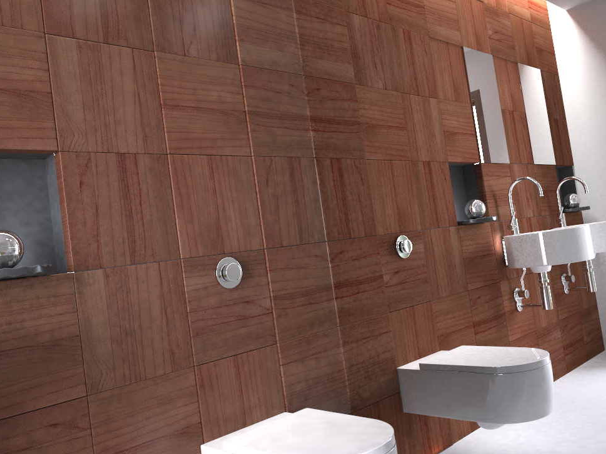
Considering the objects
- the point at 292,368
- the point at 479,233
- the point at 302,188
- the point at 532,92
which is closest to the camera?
the point at 532,92

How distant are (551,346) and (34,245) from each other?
1.41 meters

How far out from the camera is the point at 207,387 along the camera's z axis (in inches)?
64.9

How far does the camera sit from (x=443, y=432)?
5.71 ft

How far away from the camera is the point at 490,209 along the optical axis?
1.57 m

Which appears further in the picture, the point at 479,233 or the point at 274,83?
the point at 274,83

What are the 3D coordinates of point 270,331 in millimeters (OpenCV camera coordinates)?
(-108, 347, 1834)

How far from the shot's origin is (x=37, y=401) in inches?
52.7

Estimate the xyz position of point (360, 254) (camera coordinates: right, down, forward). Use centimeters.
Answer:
(20, 10, 195)

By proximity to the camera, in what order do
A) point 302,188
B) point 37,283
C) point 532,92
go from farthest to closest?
point 302,188 > point 532,92 > point 37,283

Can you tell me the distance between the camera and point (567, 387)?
1450mm

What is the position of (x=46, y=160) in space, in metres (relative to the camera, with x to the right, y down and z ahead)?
(-0.70, -0.18, 1.53)

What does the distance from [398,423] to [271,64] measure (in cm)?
133

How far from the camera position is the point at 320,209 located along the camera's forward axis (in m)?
2.06

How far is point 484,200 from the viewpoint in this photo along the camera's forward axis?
5.21ft

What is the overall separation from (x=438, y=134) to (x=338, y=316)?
30.0 inches

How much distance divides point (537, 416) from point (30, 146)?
4.98 feet

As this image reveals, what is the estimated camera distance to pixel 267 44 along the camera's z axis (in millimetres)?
1990

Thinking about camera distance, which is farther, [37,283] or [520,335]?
[520,335]

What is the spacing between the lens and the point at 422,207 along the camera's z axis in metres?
1.74

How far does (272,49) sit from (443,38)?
641 mm

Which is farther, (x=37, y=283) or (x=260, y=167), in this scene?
(x=260, y=167)

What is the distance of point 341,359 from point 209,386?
56 centimetres
